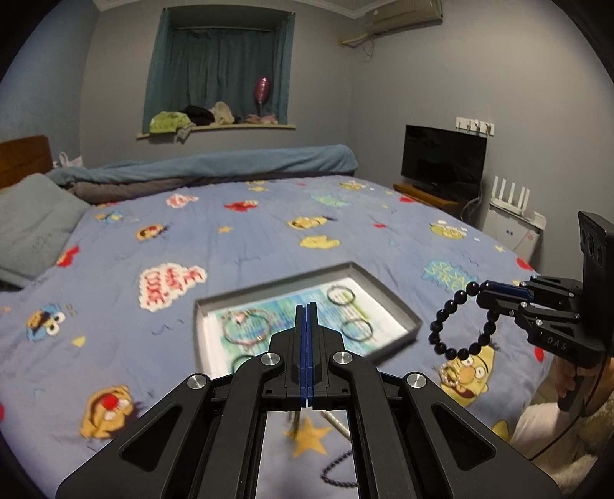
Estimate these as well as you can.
How far away does the point at (141, 359) sit from the point where this was shot? 0.255 meters
How far away does the point at (241, 179) sit from the point where this was shot? 1.165 meters
How far away does the point at (340, 346) sit from the point where this was shot? 0.093 meters
How far away does the point at (429, 103) sit from the point where this was shot? 1.490 meters
